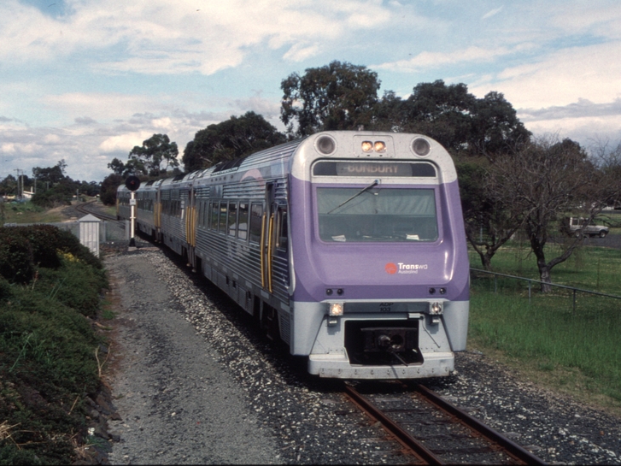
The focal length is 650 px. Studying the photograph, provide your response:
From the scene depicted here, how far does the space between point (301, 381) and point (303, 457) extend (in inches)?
99.0

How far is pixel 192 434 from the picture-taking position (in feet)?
21.2

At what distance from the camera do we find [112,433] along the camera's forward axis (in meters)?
6.71

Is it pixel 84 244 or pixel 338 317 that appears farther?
pixel 84 244

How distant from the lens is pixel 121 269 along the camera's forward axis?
68.4ft

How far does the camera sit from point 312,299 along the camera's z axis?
24.9 ft

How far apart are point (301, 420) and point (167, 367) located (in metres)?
3.11

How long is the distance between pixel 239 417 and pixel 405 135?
4148mm

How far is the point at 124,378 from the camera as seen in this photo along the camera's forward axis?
886 centimetres

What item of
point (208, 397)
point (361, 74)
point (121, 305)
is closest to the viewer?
point (208, 397)

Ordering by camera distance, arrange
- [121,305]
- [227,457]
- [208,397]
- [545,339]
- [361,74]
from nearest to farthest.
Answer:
[227,457] < [208,397] < [545,339] < [121,305] < [361,74]

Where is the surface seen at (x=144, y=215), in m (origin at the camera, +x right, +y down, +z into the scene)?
(-8.20, -0.85, 32.32)

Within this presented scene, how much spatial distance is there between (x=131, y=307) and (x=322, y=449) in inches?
366

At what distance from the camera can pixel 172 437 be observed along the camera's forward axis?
6448 millimetres

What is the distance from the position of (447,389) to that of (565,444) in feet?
6.66

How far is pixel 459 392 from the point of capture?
309 inches

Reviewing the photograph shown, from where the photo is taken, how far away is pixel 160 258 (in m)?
23.4

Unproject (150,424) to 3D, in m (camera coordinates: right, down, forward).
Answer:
(-1.69, 2.02, 6.91)

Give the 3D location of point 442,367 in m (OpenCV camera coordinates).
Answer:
(1.56, 1.59, 7.75)

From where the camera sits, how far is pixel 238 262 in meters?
11.6

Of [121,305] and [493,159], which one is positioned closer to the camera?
[121,305]

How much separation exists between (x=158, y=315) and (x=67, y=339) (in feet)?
15.0
